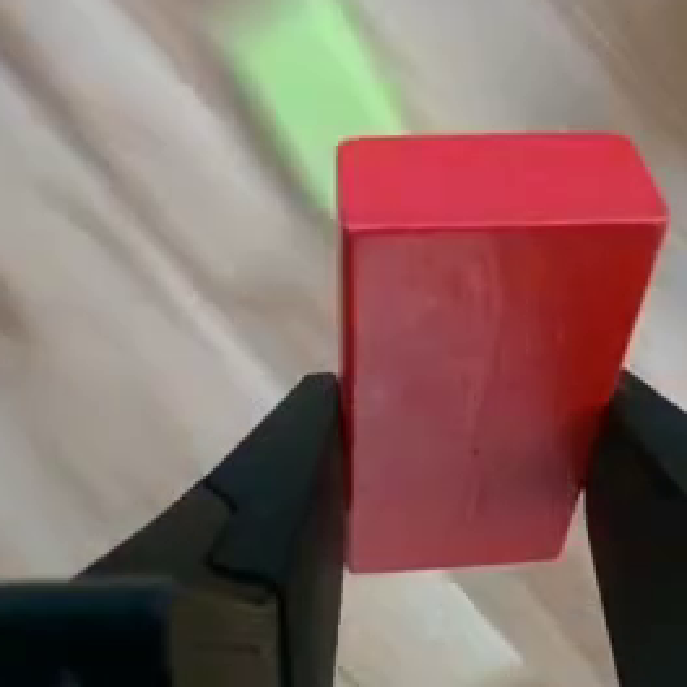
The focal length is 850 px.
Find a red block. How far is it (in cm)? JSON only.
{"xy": [500, 225], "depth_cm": 7.5}
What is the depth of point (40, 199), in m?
0.27
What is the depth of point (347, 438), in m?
0.09
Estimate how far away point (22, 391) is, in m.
0.29
